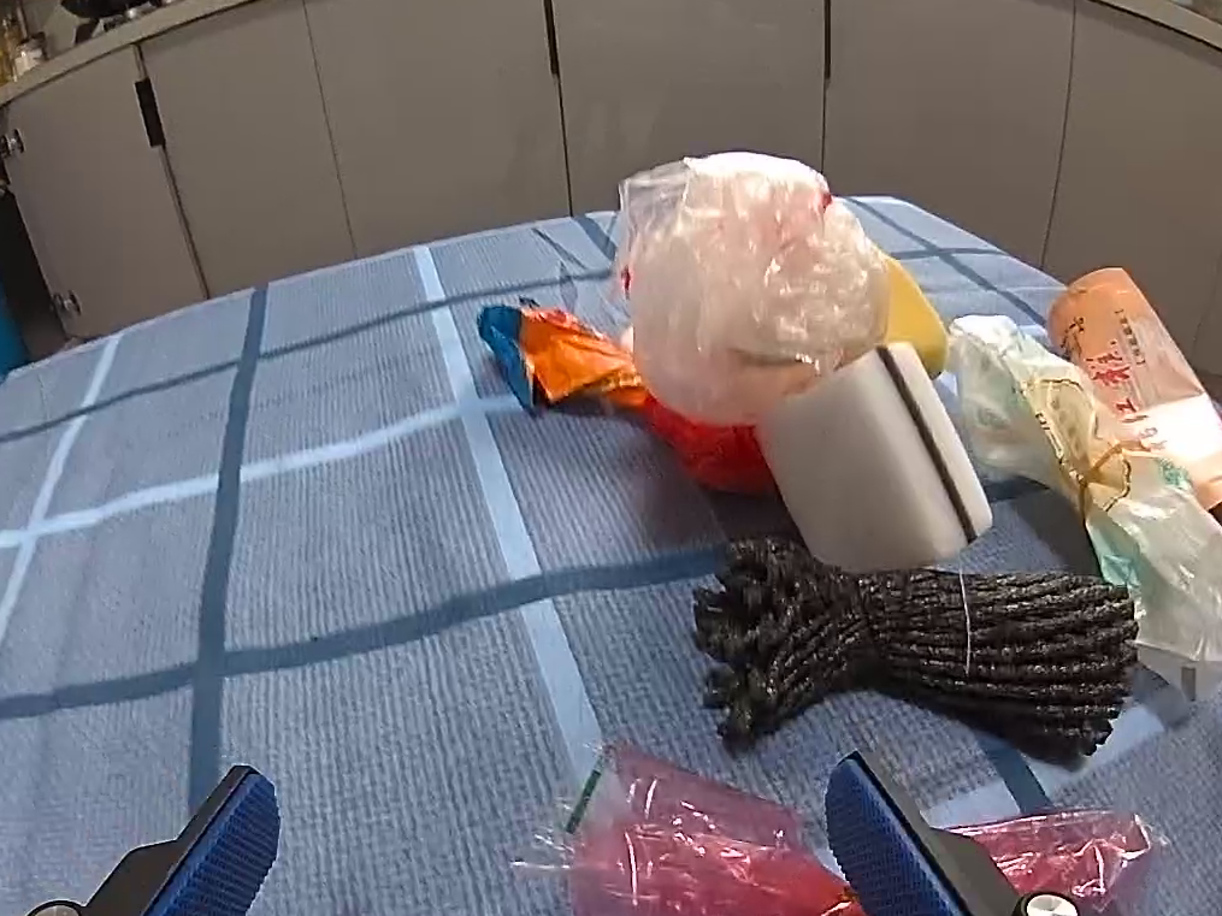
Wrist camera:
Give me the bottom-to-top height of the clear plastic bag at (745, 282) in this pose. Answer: 11.3 cm
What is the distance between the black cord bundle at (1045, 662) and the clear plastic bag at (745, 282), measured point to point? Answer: 11.9 cm
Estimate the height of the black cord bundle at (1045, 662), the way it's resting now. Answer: 3.8 cm
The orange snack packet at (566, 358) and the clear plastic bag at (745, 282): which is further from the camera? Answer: The orange snack packet
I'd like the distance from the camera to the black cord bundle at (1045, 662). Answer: 15.3 cm
